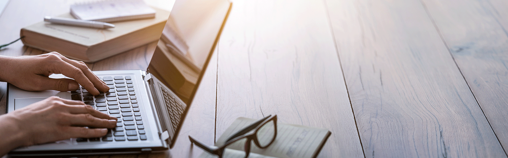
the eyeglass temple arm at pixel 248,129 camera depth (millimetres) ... 732
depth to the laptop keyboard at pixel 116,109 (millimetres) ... 841
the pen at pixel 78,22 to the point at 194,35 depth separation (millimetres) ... 257
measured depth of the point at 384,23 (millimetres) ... 1296
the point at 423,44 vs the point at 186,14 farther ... point at 423,44
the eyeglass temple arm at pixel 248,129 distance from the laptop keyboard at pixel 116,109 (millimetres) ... 238
